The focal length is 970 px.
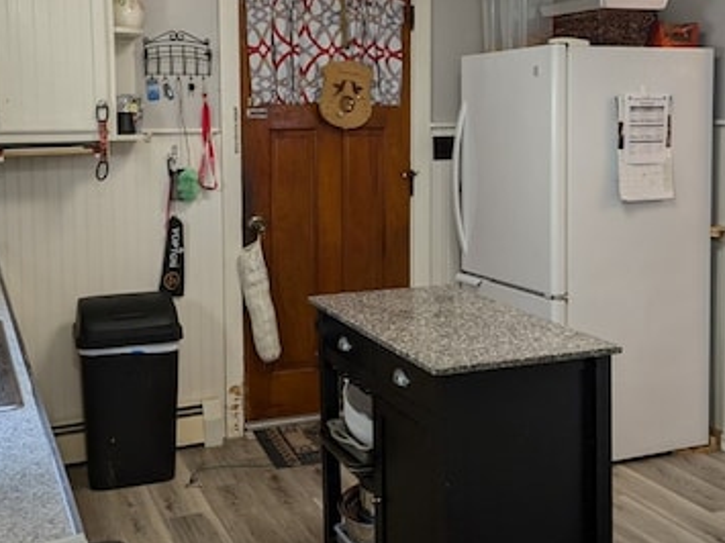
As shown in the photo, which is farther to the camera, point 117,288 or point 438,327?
point 117,288

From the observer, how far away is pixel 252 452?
4.13m

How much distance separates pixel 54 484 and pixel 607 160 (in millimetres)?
2726

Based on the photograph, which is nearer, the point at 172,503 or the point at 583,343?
the point at 583,343

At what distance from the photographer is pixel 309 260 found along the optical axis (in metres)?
4.31

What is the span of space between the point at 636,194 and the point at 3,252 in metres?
2.48

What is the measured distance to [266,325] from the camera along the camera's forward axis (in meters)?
4.19

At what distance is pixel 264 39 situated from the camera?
406 cm

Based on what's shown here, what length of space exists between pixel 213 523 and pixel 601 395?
1.67 m

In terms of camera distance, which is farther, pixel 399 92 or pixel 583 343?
pixel 399 92

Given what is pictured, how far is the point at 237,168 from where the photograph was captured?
4091 millimetres

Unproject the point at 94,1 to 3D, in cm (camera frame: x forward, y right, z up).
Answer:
(345, -97, 98)

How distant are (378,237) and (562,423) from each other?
85.4 inches

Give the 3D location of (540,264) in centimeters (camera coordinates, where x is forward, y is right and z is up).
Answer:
(377, 69, 3)

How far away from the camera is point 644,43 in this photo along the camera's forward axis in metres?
3.88

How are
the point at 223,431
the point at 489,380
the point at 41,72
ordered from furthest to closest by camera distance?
the point at 223,431 > the point at 41,72 > the point at 489,380

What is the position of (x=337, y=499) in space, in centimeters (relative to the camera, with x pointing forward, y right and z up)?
(306, -7, -70)

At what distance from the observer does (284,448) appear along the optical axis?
4.15 metres

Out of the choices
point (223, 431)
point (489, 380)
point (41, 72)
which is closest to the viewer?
point (489, 380)

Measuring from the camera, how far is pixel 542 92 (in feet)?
12.0

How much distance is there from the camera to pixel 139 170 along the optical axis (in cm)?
394

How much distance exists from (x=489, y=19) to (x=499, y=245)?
1.11 m

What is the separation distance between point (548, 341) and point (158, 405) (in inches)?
75.6
